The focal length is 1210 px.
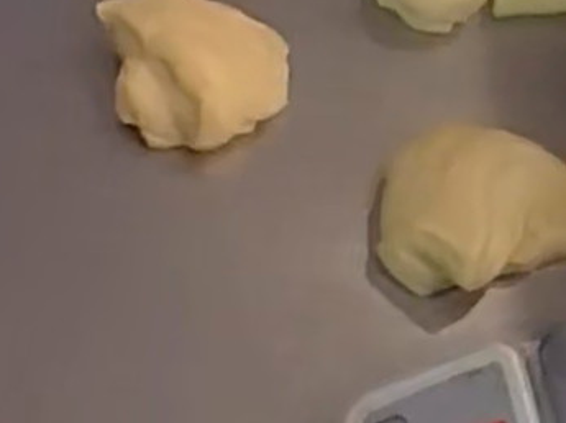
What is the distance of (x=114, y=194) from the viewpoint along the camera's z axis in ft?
2.456

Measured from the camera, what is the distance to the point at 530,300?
2.088 ft

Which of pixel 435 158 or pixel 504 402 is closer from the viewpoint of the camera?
pixel 504 402

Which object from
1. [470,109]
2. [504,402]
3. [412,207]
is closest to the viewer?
[504,402]

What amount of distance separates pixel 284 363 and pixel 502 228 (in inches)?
5.35

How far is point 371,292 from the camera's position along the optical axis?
63.8cm

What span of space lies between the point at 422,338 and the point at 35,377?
221 mm

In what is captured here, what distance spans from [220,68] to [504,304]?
0.198 m

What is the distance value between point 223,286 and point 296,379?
0.080 meters

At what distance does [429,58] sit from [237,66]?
124 mm

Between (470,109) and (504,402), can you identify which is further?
(470,109)

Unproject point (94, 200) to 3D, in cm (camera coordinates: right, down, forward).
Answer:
(-11.4, -0.7, 74.8)

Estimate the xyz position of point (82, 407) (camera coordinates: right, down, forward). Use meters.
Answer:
(-0.108, 0.106, 0.669)

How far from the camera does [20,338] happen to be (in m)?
0.706

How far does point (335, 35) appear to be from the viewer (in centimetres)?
72.8

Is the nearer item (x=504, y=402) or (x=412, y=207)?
(x=504, y=402)

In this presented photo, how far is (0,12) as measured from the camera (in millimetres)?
1054

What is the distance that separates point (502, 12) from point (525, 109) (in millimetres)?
70

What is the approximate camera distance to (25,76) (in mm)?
1092

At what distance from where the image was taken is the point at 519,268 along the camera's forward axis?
24.59 inches

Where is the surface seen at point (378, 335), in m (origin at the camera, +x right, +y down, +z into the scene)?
(0.050, 0.064, 0.627)

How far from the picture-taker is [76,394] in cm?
67.4

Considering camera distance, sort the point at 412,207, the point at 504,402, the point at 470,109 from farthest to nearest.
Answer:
the point at 470,109 → the point at 412,207 → the point at 504,402
